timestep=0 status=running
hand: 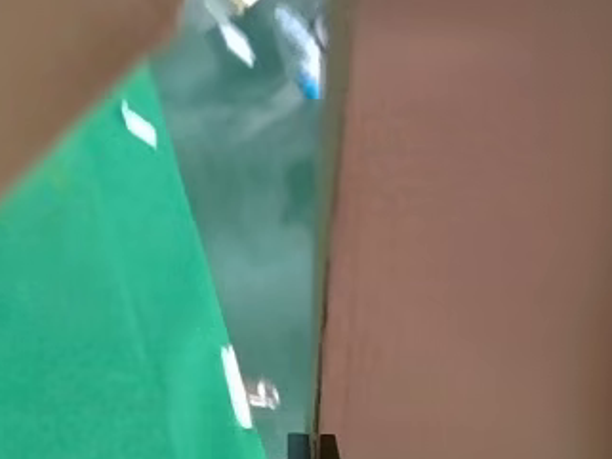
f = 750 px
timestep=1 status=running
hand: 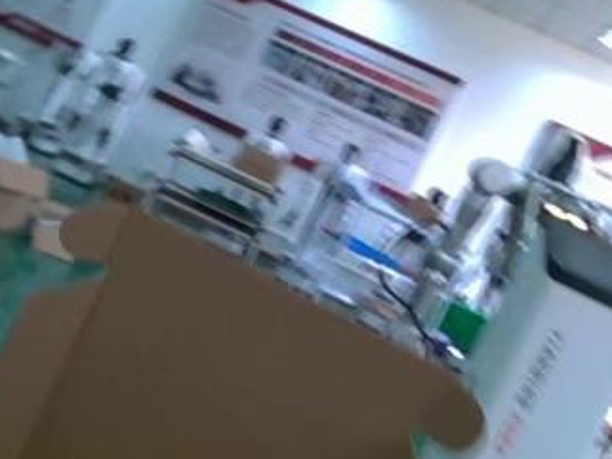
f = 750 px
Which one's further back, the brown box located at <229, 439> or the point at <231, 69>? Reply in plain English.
The point at <231, 69>.
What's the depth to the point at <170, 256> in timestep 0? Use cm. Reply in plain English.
73.1 cm.
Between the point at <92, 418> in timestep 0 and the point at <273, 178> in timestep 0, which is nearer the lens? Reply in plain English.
That would be the point at <92, 418> in timestep 0.
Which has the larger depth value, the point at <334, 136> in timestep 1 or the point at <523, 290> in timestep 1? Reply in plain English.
It's the point at <334, 136> in timestep 1.
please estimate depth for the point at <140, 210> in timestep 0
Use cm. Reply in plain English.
I'd estimate 72.8 cm.
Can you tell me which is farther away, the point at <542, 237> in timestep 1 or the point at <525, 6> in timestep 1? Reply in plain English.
Probably the point at <525, 6> in timestep 1.
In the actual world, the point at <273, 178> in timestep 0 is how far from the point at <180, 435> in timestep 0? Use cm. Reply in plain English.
I get 273.1 cm.
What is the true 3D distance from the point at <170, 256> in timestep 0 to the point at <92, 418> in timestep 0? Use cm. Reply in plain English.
Best guess: 23.9 cm.
